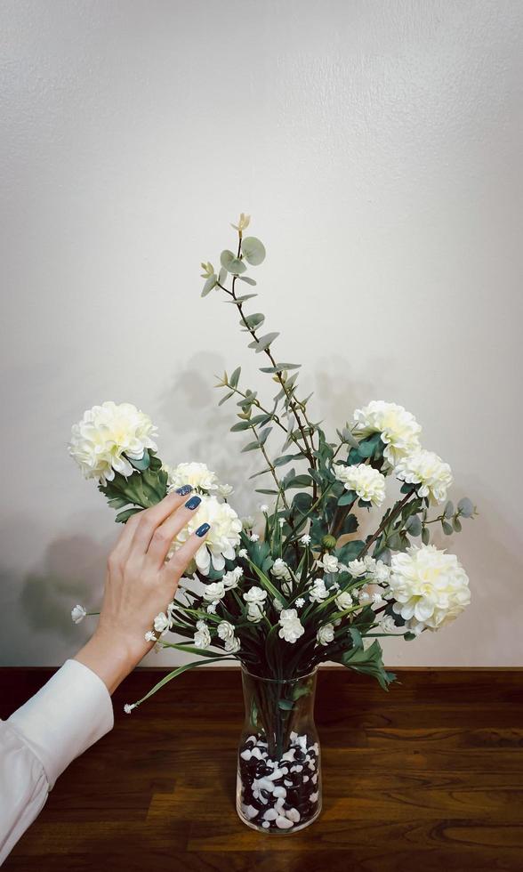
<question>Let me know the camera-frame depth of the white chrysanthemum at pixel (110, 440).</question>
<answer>Estimated at 0.856 meters.</answer>
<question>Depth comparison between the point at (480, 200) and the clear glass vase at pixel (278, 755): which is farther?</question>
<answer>The point at (480, 200) is the farther one.</answer>
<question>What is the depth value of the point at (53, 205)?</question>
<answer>It's about 1.153 meters away.</answer>
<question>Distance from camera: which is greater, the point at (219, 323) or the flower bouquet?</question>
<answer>The point at (219, 323) is the farther one.</answer>
